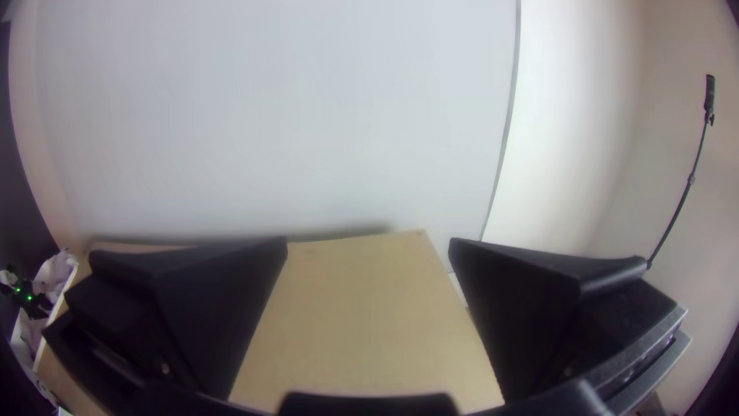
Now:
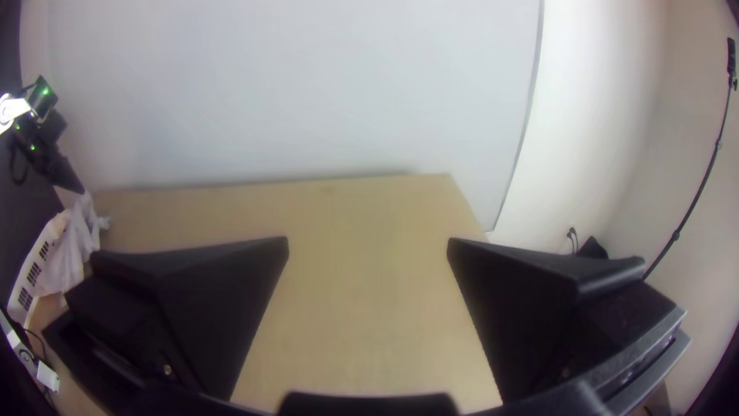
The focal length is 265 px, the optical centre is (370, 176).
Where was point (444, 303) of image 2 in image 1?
[418, 353]
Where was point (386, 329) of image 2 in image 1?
[370, 376]
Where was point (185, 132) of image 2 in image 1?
[174, 190]
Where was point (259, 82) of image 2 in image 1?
[242, 148]
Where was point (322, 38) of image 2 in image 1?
[300, 106]
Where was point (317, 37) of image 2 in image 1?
[296, 105]
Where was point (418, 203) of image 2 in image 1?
[395, 261]
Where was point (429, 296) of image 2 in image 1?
[406, 347]
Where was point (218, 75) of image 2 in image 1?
[203, 139]
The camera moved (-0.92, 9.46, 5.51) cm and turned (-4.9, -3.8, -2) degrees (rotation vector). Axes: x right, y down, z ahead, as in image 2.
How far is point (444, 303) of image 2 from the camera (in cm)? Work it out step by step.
In image 1: (418, 353)
Lens distortion: too large to triangulate
Depth by eye ≈ 36.3 cm
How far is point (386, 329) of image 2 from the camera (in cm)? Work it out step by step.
In image 1: (370, 376)
Lens distortion: too large to triangulate
Depth by eye ≈ 33.4 cm
